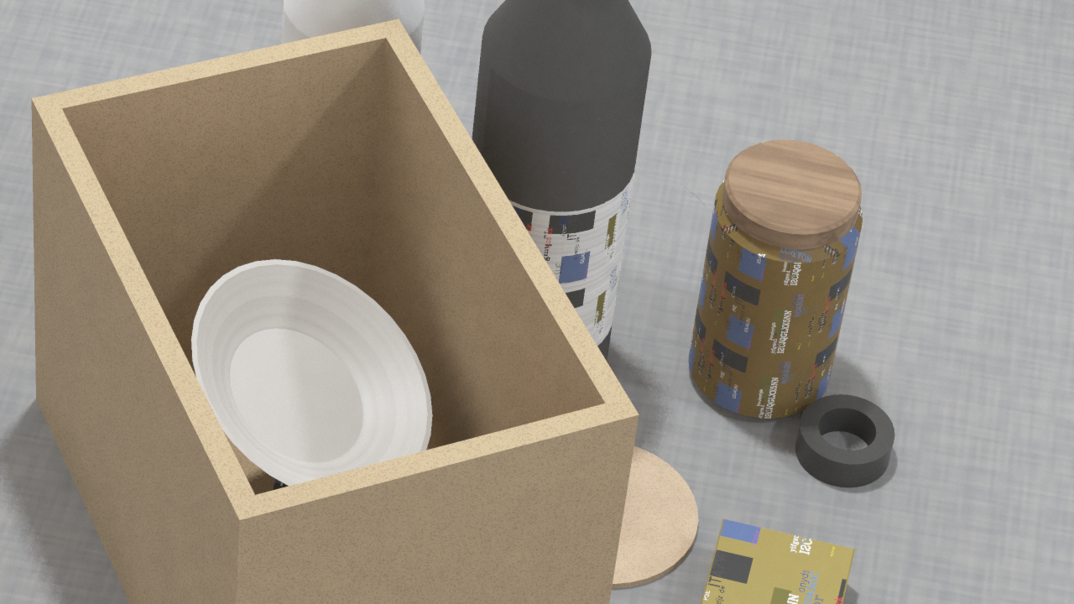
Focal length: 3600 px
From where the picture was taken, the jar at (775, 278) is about 1.92 meters away.
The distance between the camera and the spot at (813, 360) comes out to 1.97 meters.
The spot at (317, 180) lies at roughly 1.92 meters from the camera.
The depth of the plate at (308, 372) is 1.86 meters.
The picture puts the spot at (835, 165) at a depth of 1.94 meters.
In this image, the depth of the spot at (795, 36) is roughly 2.24 meters.
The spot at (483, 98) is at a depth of 1.86 meters.
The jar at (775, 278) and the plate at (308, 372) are 0.26 meters apart.
